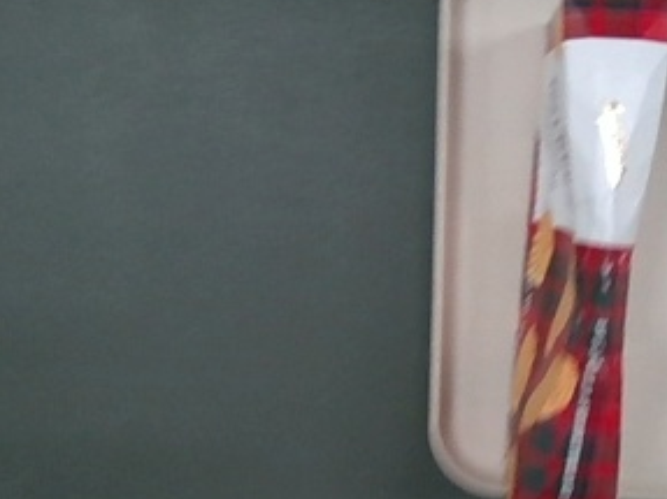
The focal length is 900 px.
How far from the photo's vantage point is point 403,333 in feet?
1.450

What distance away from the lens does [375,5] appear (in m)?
0.430

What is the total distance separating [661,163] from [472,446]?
16.5cm

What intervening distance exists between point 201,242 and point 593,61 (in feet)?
0.728

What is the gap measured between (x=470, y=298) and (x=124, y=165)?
182mm

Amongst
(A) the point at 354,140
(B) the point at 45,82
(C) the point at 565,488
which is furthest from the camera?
(B) the point at 45,82

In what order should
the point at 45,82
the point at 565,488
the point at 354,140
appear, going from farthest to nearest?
the point at 45,82 > the point at 354,140 > the point at 565,488

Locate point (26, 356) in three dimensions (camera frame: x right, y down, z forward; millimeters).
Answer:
(-156, 56, 484)

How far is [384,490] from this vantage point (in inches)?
17.79

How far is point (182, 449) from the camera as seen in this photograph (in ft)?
1.549

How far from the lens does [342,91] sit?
0.437 m

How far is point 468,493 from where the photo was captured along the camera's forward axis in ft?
1.453

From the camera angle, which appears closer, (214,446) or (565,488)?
(565,488)

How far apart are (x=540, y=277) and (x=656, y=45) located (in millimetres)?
111

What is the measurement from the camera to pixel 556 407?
1.079 feet

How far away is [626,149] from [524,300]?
11.3 centimetres

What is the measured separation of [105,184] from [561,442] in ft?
0.856

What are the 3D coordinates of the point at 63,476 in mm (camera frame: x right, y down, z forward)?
(-140, 120, 487)

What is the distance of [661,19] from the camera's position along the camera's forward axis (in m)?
0.310

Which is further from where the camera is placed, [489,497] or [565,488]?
[489,497]

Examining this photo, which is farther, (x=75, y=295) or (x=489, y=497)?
(x=75, y=295)

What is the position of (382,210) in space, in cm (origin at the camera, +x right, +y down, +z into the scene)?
(2.4, -1.9, 43.8)

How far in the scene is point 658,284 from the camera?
1.355ft
